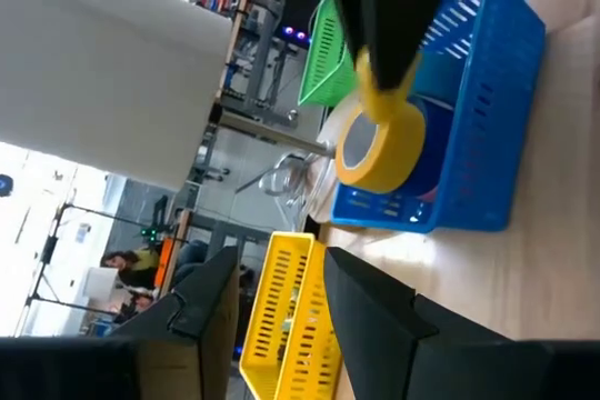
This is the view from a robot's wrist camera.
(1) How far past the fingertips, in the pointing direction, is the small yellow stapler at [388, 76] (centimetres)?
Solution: I'd say 8.7cm.
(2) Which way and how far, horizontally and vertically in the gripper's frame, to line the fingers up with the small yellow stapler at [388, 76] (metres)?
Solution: Move 0.052m right and 0.055m up.
